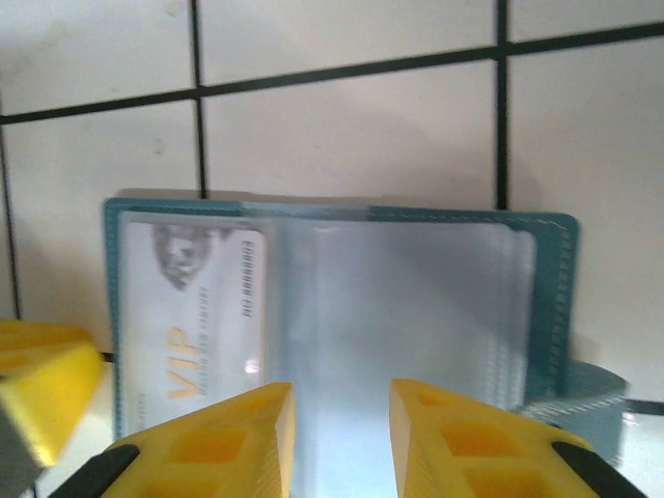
Can you tell me whether the card holder at (x=540, y=301) or the surface at (x=346, y=474) is closer to the camera?
Answer: card holder at (x=540, y=301)
What is the direct line distance between the card holder at (x=540, y=301) and the surface at (x=574, y=144)? I need it in centimeters. A rough figure will do. Number only.
Answer: 4
Which is farther away in this picture, the surface at (x=379, y=73) or the surface at (x=87, y=335)?
Answer: surface at (x=87, y=335)
Could you figure out which of the surface at (x=379, y=405) and the surface at (x=112, y=209) is farther away?
Answer: surface at (x=112, y=209)
How far are the surface at (x=87, y=335) and the surface at (x=379, y=405) from each other? I need it in centimeters. A rough figure will do. Number only.
Answer: 13
Depth estimate for the surface at (x=574, y=144), please. I need it in centimeters. A rough figure will do. Number only.
Answer: 11
